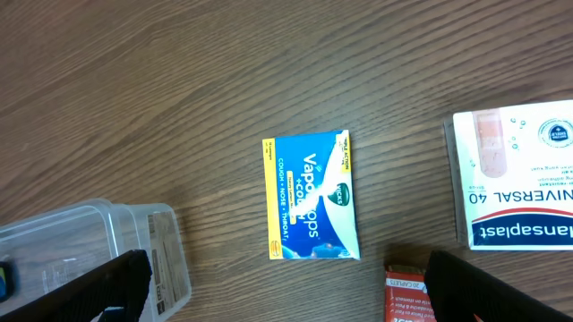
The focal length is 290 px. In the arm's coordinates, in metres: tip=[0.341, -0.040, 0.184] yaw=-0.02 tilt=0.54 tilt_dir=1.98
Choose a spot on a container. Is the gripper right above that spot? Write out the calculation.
Container: pixel (60, 242)
Spot straight below the gripper: (329, 210)
Gap right in the image ≈ -0.345 m
Gap up in the image ≈ -0.058 m
Image right, in the arm's axes = (cos(yaw), sin(yaw)) = (cos(-0.02), sin(-0.02)) = (1.000, -0.020)
Image up, in the arm's axes = (-sin(yaw), cos(yaw)) = (0.020, 1.000)
Move = gap right × image right + gap up × image up = -0.345 × (1.000, -0.020) + (-0.058) × (0.020, 1.000) = (-0.346, -0.051) m
New position = tip + move = (0.341, -0.040) + (-0.346, -0.051) = (-0.005, -0.091) m
Length of the move = √((-0.346)² + (-0.051)²) = 0.350 m
Lined up (within 0.02 m)? 0.350 ≥ 0.02, so no
